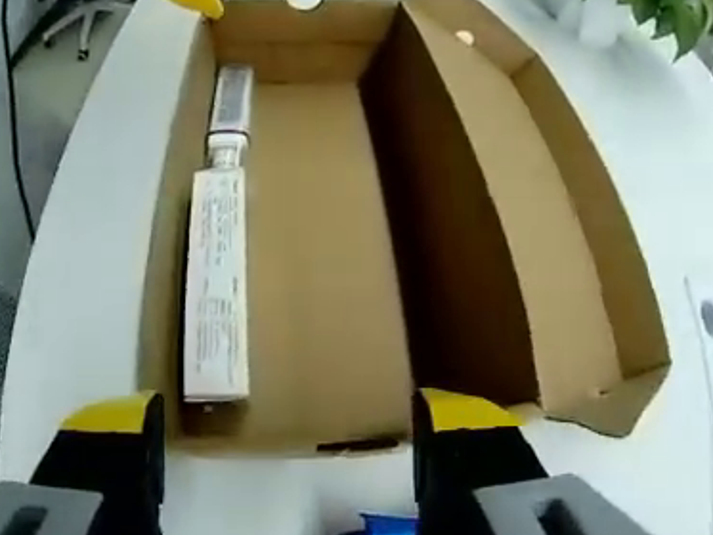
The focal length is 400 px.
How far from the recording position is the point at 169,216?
6.75 inches

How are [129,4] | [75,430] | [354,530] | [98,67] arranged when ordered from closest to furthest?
[75,430], [354,530], [98,67], [129,4]

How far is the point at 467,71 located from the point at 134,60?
1.036 feet

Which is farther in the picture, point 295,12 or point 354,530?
point 295,12

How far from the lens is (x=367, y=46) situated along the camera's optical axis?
29.3 cm

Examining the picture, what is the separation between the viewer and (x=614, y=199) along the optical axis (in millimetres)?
263

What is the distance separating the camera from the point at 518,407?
0.484 feet

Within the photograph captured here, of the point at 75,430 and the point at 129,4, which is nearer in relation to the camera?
the point at 75,430

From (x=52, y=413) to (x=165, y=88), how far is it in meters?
0.285

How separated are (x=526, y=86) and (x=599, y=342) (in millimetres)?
243

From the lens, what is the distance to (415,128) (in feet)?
0.845

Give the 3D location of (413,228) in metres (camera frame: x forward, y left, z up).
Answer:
(0.264, -0.038, 0.025)

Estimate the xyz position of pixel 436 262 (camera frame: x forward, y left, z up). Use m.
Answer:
(0.239, -0.048, 0.002)

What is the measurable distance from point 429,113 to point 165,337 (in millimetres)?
199

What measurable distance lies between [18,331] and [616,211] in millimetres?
436

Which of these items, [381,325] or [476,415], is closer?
[476,415]

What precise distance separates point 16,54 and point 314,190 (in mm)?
2126

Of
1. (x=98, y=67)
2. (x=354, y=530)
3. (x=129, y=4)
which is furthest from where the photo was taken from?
(x=129, y=4)

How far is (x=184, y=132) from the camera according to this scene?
201mm

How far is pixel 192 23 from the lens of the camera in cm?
35.6

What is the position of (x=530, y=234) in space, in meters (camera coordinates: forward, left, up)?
(0.197, -0.092, 0.015)

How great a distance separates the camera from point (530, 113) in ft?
1.074

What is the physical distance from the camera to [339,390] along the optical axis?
22.1 cm
